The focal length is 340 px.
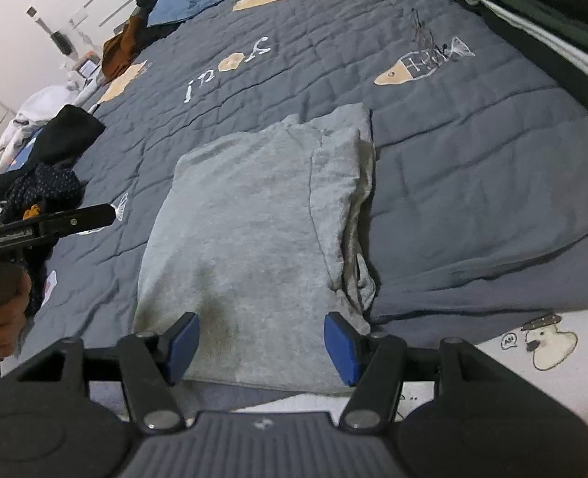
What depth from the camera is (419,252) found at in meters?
0.272

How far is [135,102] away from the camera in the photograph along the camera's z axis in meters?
0.732

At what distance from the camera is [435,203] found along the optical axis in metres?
0.282

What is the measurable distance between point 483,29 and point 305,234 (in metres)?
0.392

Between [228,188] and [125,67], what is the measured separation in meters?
1.020

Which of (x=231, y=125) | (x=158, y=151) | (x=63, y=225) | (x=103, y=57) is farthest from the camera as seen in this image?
(x=103, y=57)

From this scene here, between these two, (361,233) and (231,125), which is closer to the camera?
(361,233)

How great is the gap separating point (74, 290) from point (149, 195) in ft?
0.663

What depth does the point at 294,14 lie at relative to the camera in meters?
0.598

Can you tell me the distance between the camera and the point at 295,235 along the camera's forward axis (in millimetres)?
295

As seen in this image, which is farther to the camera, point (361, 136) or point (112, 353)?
point (361, 136)

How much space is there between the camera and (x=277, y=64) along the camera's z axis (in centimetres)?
52.2

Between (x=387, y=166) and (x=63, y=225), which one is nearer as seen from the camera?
(x=63, y=225)

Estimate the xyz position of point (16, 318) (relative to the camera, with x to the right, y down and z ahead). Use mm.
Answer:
(-235, 70, 216)

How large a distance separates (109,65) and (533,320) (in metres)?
1.397

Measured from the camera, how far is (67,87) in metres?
1.132

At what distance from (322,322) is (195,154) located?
0.287 metres

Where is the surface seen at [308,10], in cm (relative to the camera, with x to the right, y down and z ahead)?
(3.9, -46.1, 58.3)

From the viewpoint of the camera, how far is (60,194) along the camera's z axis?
0.559m

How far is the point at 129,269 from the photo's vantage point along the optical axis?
427mm

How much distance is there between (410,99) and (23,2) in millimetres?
2380

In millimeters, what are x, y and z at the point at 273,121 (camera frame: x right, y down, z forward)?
(-25, -158, 441)

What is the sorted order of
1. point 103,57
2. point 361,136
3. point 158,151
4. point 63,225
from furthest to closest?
1. point 103,57
2. point 158,151
3. point 361,136
4. point 63,225
